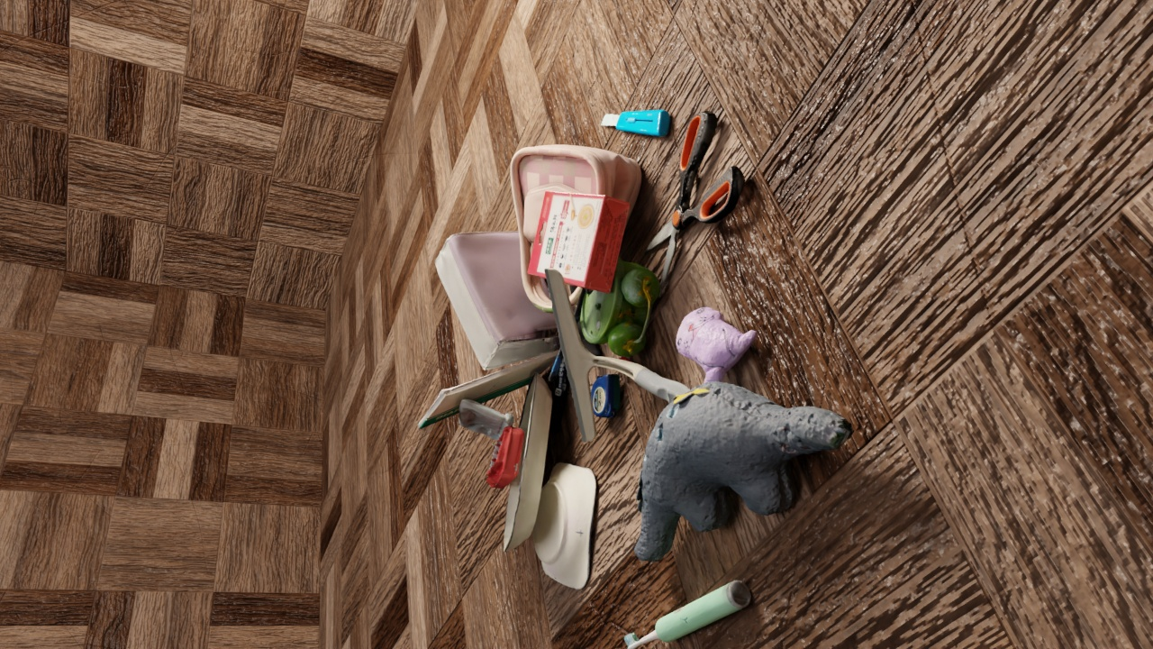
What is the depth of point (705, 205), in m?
0.96
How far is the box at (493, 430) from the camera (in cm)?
123.3
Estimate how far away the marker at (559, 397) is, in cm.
122.7
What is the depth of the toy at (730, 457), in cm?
79.7
